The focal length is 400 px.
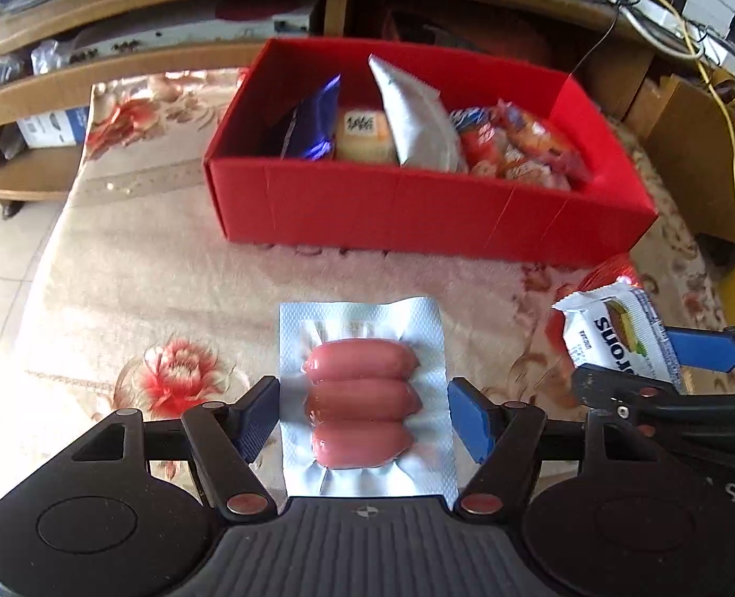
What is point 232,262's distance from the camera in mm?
237

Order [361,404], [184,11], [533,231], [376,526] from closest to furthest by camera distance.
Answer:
1. [376,526]
2. [361,404]
3. [533,231]
4. [184,11]

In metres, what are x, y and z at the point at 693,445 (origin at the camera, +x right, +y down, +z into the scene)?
(0.096, 0.044, 0.081)

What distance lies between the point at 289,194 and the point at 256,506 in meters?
0.176

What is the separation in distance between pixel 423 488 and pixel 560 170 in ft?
0.857

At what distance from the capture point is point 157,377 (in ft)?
0.635

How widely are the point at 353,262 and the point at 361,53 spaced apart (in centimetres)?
19.2

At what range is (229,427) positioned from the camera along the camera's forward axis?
99 mm

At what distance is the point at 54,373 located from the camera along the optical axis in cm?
18.3

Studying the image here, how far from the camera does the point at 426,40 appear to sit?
15.99 inches

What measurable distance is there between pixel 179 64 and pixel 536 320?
395 mm

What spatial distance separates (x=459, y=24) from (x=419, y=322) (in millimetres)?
407

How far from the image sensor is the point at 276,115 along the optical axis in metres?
0.301

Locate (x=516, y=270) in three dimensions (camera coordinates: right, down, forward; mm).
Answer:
(101, -19, 255)

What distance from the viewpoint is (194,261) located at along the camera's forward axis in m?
0.234

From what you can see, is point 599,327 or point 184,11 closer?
point 599,327

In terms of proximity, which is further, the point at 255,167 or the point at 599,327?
the point at 255,167

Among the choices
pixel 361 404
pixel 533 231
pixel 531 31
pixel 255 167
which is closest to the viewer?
pixel 361 404

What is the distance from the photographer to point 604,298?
0.158 m

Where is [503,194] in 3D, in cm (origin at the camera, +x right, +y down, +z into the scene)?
(7.3, -5.6, 20.1)

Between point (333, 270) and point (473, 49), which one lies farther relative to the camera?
point (473, 49)

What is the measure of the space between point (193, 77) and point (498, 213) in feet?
1.063

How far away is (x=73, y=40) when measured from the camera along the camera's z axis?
0.998 ft
